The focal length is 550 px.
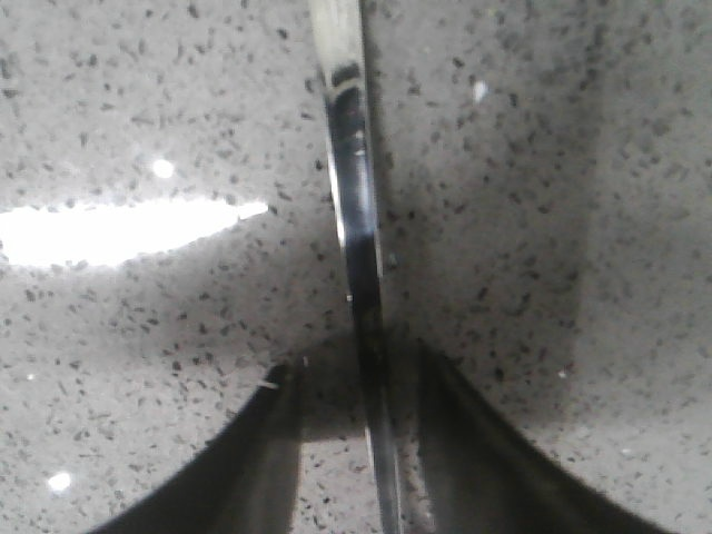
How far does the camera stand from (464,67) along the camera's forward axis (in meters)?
0.106

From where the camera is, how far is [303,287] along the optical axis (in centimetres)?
11.9

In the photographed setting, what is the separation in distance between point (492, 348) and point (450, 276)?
0.021 meters

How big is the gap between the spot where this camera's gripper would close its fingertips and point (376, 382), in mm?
10

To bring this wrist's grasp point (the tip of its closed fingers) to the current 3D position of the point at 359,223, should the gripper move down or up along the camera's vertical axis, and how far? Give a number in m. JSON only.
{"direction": "up", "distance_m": 0.038}

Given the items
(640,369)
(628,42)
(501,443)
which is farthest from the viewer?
(640,369)

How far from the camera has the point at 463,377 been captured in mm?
103

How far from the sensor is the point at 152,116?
0.106 meters

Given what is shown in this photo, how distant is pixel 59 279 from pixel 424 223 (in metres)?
0.077

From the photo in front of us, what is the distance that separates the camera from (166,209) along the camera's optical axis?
11.2cm

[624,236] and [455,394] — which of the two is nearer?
[455,394]

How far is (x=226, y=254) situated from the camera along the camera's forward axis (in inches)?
4.55

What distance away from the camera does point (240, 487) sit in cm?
7.1

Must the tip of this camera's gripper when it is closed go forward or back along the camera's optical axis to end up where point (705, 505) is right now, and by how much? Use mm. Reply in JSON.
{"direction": "forward", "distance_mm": 25}

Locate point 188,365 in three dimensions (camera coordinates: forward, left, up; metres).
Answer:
(0.123, 0.037, -0.025)

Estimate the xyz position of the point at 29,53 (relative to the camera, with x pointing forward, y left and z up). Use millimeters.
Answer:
(102, 60, 37)

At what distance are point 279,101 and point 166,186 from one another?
2.9 cm

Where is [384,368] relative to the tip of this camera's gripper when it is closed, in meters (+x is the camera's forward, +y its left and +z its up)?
(0.008, -0.004, 0.006)

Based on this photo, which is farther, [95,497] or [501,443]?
[95,497]

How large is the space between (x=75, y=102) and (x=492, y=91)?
8.0 centimetres

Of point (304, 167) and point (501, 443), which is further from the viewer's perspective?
point (304, 167)

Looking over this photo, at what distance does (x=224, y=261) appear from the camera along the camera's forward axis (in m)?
0.116

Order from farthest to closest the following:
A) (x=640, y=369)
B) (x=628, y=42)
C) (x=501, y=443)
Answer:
(x=640, y=369), (x=628, y=42), (x=501, y=443)

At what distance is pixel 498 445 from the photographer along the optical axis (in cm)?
8.0

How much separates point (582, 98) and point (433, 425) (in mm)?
69

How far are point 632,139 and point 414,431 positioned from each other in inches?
3.14

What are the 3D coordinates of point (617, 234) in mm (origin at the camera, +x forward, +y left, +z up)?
(118, -57, 4)
